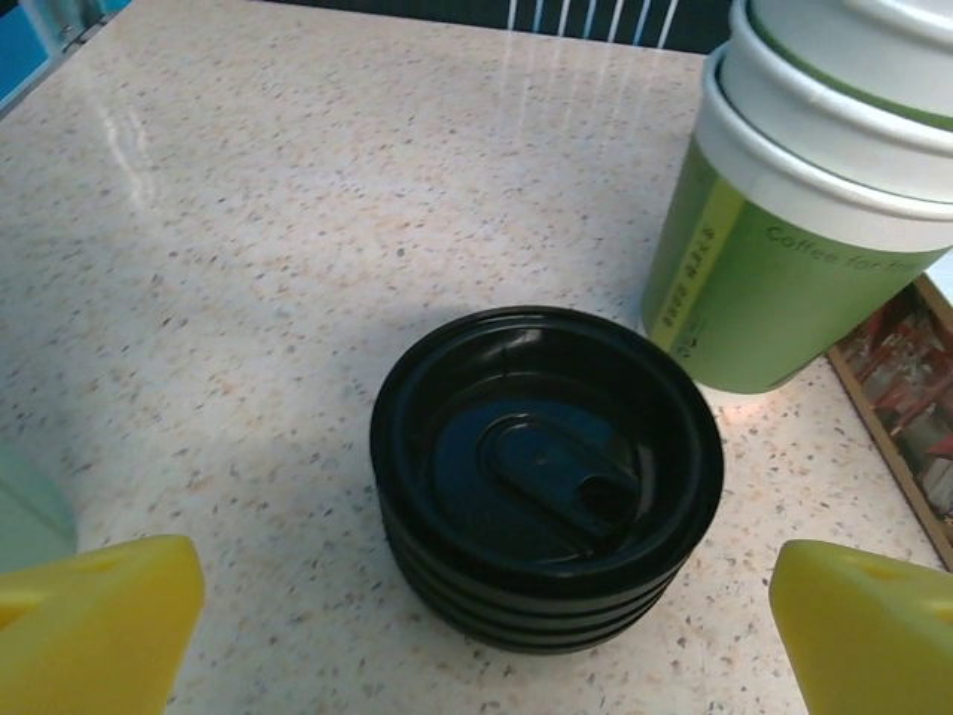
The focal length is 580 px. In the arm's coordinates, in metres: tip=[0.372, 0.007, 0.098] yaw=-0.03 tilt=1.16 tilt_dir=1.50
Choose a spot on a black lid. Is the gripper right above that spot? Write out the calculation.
Black lid: at (547, 447)
Going straight down, the gripper lands at: (451, 679)
Gap right in the picture ≈ 0.022 m
Gap up in the picture ≈ 0.052 m
Picture right, in the arm's axes = (cos(yaw), sin(yaw)) = (cos(-0.03), sin(-0.03)) = (1.000, -0.030)
Picture up, in the arm's axes = (-sin(yaw), cos(yaw)) = (0.030, 1.000)
Move = gap right × picture right + gap up × picture up = 0.022 × (1.000, -0.030) + 0.052 × (0.030, 1.000) = (0.024, 0.051) m
Goal = tip + move = (0.372, 0.007) + (0.024, 0.051) = (0.396, 0.058) m
Distance to move = √(0.024² + 0.051²) = 0.056 m
Lined up (within 0.02 m)? 0.056 ≥ 0.02, so no
